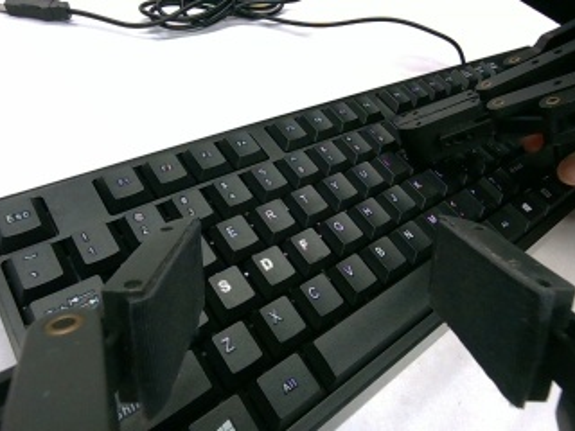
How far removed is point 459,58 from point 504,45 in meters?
0.08

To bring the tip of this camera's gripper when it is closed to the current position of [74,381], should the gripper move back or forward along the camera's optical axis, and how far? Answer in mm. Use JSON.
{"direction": "back", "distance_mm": 61}

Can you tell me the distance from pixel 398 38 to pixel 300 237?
26.2 cm

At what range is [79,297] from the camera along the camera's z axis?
0.13 m

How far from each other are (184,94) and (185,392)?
0.567 feet

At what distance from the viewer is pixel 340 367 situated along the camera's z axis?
5.31 inches

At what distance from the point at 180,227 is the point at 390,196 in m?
0.12

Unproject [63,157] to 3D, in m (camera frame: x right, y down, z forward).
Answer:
(-0.106, -0.028, 0.184)

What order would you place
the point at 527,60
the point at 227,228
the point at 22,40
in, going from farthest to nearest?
the point at 22,40 > the point at 527,60 > the point at 227,228

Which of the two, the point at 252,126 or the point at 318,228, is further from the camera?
the point at 252,126

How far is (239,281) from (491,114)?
13.9cm

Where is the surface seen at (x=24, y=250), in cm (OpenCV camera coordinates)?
(-9.0, 1.2, 13.3)

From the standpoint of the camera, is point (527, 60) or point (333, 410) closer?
point (333, 410)

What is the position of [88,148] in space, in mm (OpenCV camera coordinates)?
(-98, -33, 191)

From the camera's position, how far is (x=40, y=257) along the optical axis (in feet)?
0.43

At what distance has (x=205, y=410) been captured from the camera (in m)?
0.12

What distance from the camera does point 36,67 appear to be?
217 mm

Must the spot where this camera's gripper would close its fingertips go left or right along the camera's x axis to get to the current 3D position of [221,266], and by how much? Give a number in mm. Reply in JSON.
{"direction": "left", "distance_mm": 35}

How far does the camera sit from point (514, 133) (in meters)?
0.18

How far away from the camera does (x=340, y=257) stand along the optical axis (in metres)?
0.17

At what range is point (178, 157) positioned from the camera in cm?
17.4

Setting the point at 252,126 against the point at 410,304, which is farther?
the point at 252,126

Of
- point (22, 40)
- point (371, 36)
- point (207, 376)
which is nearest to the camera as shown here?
point (207, 376)

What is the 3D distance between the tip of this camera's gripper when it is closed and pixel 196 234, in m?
0.04

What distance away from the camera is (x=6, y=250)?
133 millimetres

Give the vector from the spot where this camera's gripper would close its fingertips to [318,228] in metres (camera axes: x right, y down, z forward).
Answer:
(0.004, -0.002, 0.057)

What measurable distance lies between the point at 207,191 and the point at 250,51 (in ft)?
0.50
